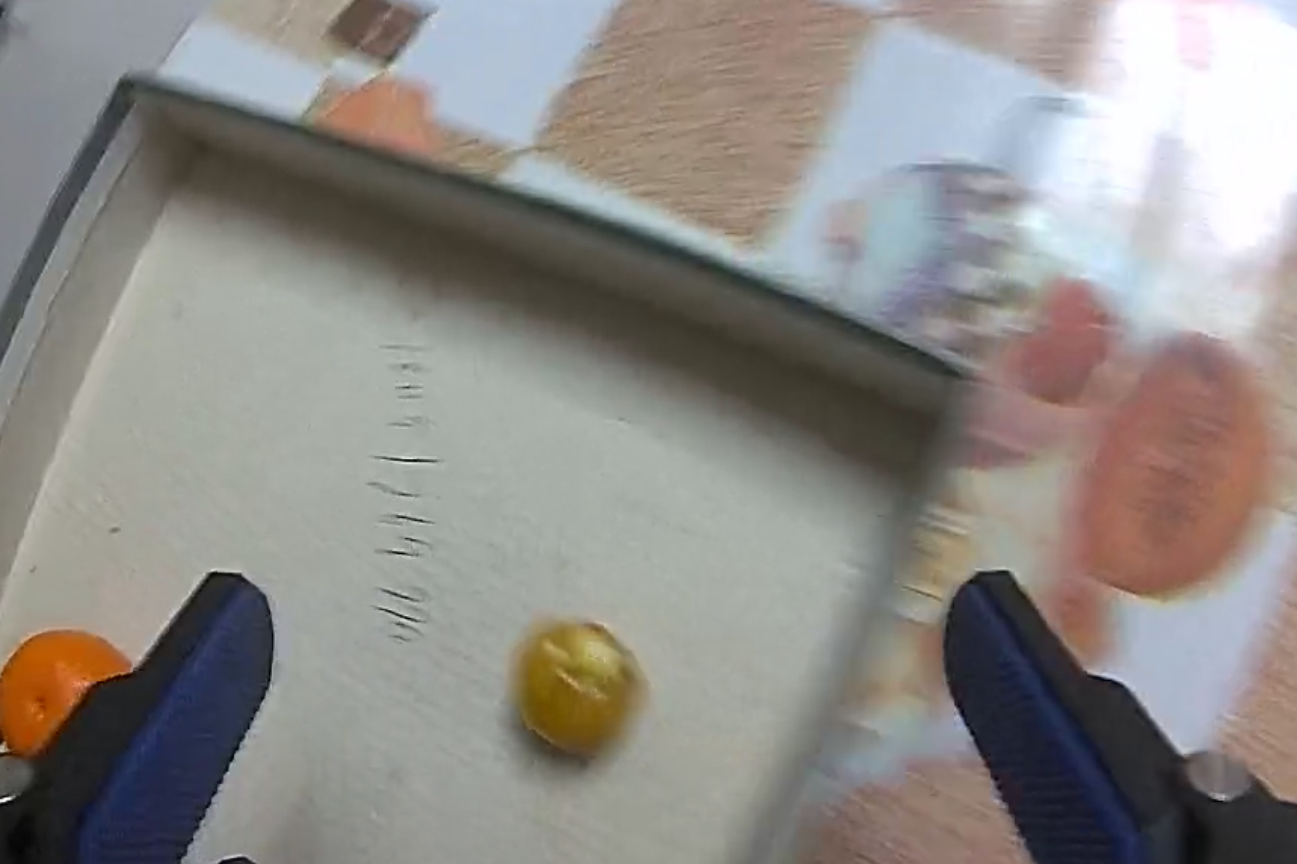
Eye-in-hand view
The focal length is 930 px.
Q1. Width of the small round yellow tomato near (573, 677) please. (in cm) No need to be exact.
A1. 2cm

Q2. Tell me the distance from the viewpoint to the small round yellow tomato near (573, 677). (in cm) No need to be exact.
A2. 15cm

